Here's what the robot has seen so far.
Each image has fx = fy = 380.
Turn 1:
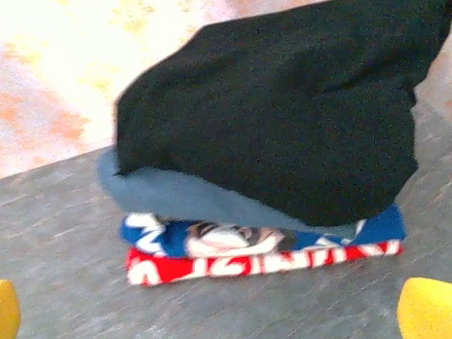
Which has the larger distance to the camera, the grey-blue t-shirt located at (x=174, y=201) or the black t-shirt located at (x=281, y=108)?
grey-blue t-shirt

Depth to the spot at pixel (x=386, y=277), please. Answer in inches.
13

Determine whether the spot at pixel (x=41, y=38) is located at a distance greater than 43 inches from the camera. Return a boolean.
false

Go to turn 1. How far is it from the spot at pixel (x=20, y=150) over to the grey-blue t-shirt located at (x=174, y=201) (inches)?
15

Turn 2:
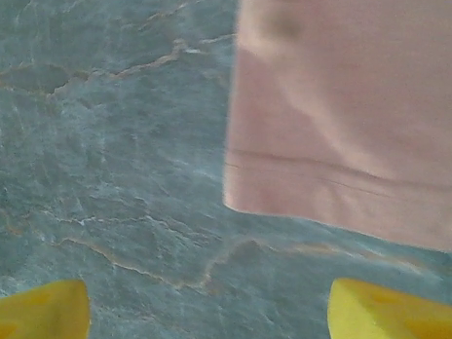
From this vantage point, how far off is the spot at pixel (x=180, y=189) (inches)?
7

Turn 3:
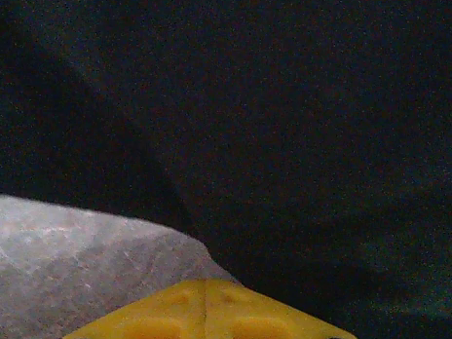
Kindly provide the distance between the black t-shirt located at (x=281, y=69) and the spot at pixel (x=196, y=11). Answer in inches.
2

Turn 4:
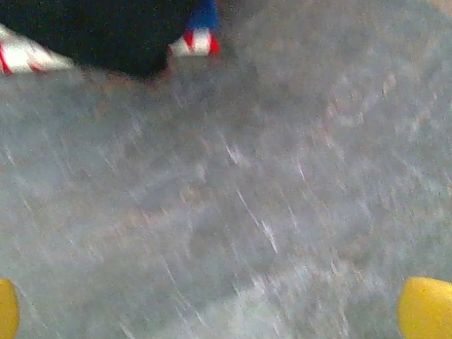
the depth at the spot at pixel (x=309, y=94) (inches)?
8

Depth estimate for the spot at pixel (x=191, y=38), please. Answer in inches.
8

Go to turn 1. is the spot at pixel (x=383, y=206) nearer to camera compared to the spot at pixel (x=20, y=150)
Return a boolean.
true

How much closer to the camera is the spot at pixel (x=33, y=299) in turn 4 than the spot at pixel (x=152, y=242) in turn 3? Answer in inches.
2

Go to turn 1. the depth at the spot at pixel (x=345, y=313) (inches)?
12

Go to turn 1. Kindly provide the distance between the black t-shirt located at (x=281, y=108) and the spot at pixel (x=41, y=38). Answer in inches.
15

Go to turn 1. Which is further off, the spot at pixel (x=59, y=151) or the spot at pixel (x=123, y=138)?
spot at pixel (x=59, y=151)

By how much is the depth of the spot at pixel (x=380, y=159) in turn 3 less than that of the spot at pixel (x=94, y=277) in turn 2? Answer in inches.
2

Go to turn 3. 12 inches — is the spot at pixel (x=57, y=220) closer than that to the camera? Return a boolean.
true

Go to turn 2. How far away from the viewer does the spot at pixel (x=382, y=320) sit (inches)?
3

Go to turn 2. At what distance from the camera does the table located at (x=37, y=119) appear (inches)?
8

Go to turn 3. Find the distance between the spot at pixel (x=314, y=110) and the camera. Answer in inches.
7

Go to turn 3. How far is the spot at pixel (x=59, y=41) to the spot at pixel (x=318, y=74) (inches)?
5

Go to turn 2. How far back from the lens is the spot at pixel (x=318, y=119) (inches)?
6

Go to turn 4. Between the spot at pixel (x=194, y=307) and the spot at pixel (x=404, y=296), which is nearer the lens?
spot at pixel (x=404, y=296)

